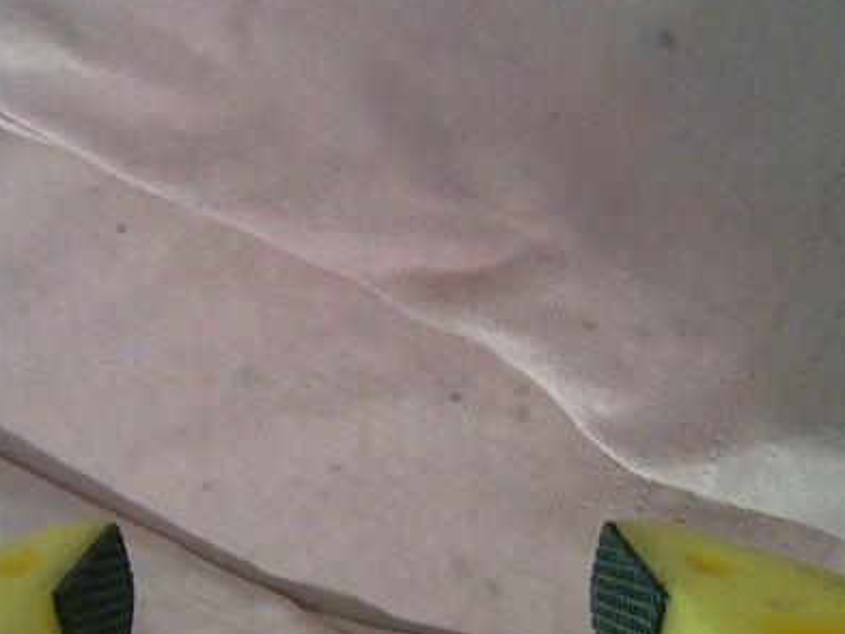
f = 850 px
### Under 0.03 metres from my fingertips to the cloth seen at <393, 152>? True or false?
False.

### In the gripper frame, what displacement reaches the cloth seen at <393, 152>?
Right 0.006 metres, up 0.020 metres and forward 0.076 metres.

